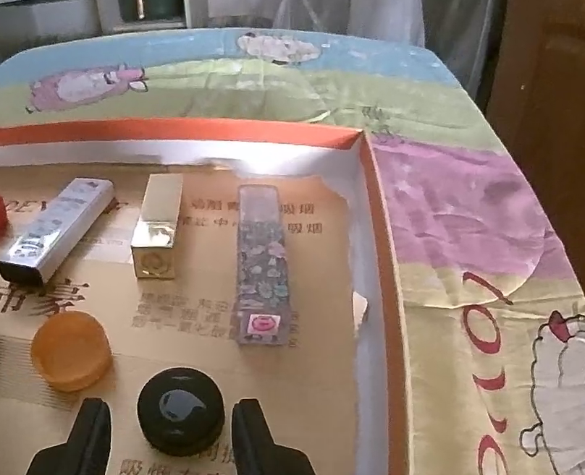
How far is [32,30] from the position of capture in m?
1.594

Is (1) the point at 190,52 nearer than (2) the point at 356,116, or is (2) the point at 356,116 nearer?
(2) the point at 356,116

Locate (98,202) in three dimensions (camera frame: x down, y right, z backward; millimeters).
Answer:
(-20, -99, -215)

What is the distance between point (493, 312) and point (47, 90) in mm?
404

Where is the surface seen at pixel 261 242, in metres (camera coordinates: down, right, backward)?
(0.002, -0.013, -0.184)

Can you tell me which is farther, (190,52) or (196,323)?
(190,52)

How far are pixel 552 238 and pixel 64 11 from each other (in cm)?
195.1

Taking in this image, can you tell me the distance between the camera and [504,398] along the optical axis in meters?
0.165

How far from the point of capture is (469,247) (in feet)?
0.757

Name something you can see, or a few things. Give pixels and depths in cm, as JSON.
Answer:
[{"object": "pastel cartoon cloth", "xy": [509, 235], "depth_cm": 24.4}, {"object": "black cap", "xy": [179, 412], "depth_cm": 13.3}, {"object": "orange cap", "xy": [69, 351], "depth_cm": 14.5}]

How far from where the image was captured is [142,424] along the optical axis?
13.2 centimetres

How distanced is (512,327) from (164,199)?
0.176 meters

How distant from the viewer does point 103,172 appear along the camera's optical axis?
24.9cm

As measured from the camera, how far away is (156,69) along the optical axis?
0.385m

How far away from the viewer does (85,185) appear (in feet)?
0.723

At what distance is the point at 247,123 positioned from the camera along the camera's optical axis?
24.0 cm

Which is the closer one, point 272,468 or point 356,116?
point 272,468
